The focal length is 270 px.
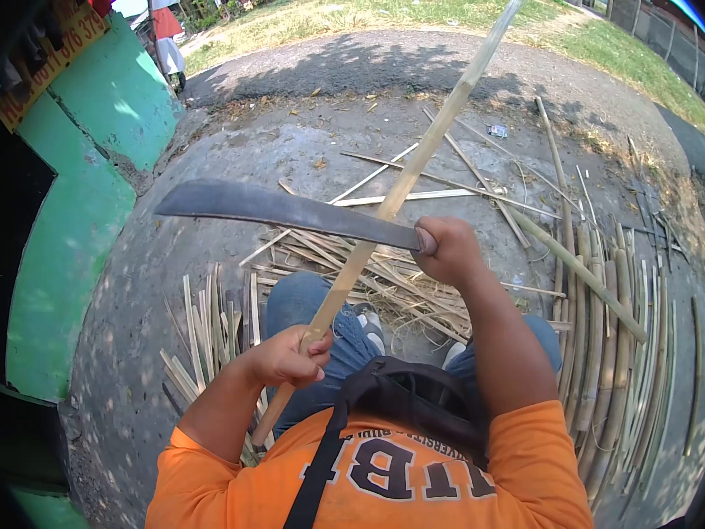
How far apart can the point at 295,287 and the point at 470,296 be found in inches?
11.82

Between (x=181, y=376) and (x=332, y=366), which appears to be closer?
(x=332, y=366)

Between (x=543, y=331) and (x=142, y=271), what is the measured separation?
150.4cm

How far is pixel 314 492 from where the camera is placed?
0.180m

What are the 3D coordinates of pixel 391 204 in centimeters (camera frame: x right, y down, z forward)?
(4.5, -7.0, 30.8)

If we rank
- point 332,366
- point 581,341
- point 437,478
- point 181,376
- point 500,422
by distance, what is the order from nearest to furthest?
point 437,478, point 500,422, point 332,366, point 581,341, point 181,376

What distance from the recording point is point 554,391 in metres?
0.273

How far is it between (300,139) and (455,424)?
4.499 feet

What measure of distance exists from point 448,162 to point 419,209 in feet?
0.979

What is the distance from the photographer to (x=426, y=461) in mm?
267

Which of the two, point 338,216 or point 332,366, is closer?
point 338,216

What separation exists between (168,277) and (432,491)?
1.218 metres

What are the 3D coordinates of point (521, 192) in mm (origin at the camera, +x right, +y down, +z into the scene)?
(705, -309, 949)

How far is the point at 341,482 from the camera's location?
20.3 cm

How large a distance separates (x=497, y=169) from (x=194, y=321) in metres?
1.387

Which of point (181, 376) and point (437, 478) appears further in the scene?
point (181, 376)

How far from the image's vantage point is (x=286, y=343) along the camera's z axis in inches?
12.31

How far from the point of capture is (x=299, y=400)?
40.7 centimetres

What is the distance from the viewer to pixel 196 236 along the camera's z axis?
1091 millimetres

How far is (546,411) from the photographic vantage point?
0.234m

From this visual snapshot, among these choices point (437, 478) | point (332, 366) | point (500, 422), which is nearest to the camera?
point (437, 478)

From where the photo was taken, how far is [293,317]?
0.448 m

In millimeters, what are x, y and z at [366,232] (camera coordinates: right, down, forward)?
(14, -33, 279)
